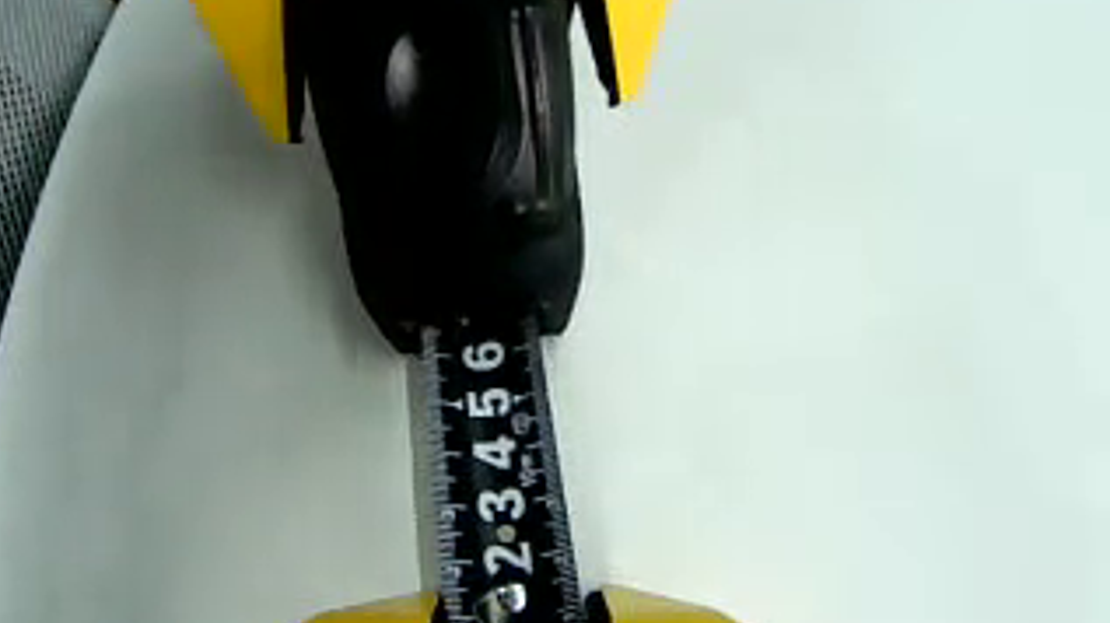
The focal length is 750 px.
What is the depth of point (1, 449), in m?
0.15
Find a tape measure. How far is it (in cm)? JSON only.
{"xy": [512, 596], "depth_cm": 11.2}
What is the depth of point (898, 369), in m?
0.15
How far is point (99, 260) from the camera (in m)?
0.18
